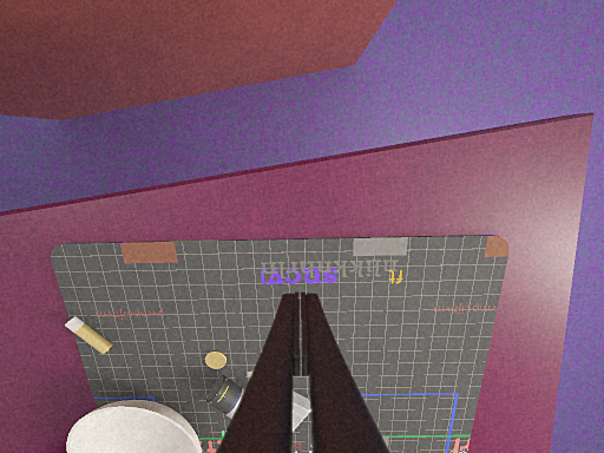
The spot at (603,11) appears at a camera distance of 99 cm.
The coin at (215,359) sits 27 cm from the camera.
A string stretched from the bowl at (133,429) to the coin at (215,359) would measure 13 cm.
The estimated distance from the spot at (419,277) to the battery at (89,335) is 31 cm.
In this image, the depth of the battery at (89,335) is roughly 26 cm.
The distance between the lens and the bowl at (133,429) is 30 cm.
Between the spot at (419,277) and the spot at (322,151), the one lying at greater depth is the spot at (322,151).
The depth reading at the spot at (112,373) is 28 cm.
